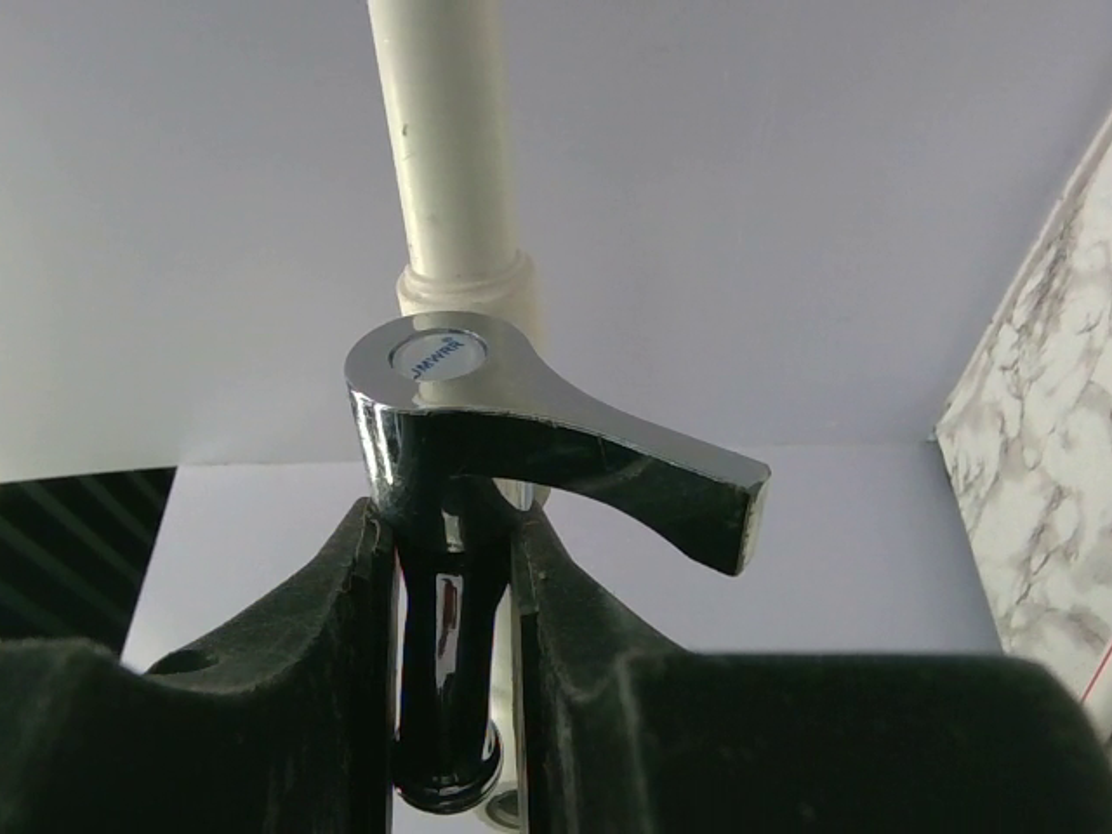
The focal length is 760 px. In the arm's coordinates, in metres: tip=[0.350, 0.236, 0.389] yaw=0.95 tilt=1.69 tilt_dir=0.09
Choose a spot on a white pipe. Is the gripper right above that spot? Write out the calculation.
White pipe: pixel (436, 35)
Going straight down, the gripper lands: right of the image
Error right in the image ≈ -0.010 m
Error up in the image ≈ -0.089 m
Image right, in the arm's axes = (cos(yaw), sin(yaw)) = (cos(0.95), sin(0.95)) = (0.582, 0.813)
Image up, in the arm's axes = (-sin(yaw), cos(yaw)) = (-0.813, 0.582)
Move = error right × image right + error up × image up = -0.010 × (0.582, 0.813) + (-0.089) × (-0.813, 0.582) = (0.067, -0.060) m
New position = tip + move = (0.350, 0.236) + (0.067, -0.060) = (0.417, 0.176) m
Distance to move = √(0.067² + (-0.060)²) = 0.090 m
Lined up (within 0.02 m)? 0.090 ≥ 0.02, so no
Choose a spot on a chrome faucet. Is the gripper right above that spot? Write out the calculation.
Chrome faucet: pixel (478, 426)
Going straight down, the gripper lands: right of the image
Error right in the image ≈ -0.041 m
Error up in the image ≈ -0.018 m
Image right, in the arm's axes = (cos(yaw), sin(yaw)) = (cos(0.95), sin(0.95)) = (0.582, 0.813)
Image up, in the arm's axes = (-sin(yaw), cos(yaw)) = (-0.813, 0.582)
Move = error right × image right + error up × image up = -0.041 × (0.582, 0.813) + (-0.018) × (-0.813, 0.582) = (-0.009, -0.044) m
New position = tip + move = (0.350, 0.236) + (-0.009, -0.044) = (0.341, 0.192) m
Distance to move = √((-0.009)² + (-0.044)²) = 0.045 m
Lined up (within 0.02 m)? 0.045 ≥ 0.02, so no
